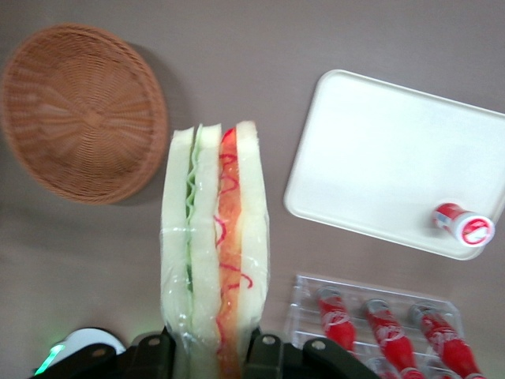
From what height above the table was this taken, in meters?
0.556
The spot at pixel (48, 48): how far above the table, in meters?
0.035
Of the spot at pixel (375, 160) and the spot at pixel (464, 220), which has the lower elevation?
spot at pixel (375, 160)
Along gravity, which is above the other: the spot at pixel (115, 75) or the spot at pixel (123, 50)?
spot at pixel (123, 50)
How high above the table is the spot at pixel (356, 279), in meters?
0.000
